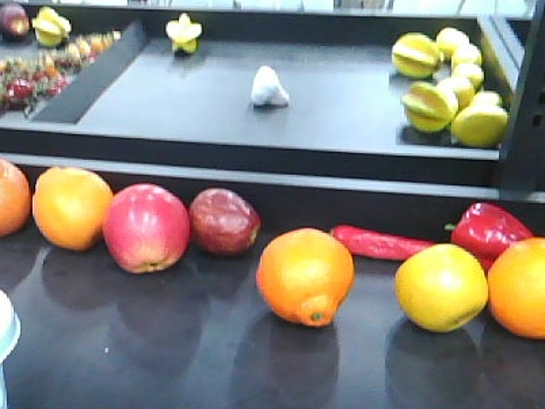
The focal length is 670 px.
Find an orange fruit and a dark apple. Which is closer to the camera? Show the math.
Orange fruit: at (304, 276), depth ≈ 61.7 cm
Dark apple: at (227, 222), depth ≈ 72.7 cm
Depths: 61.7 < 72.7
Answer: orange fruit
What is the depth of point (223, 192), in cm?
74.9
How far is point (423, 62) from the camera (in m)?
1.230
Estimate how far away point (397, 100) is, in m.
1.176
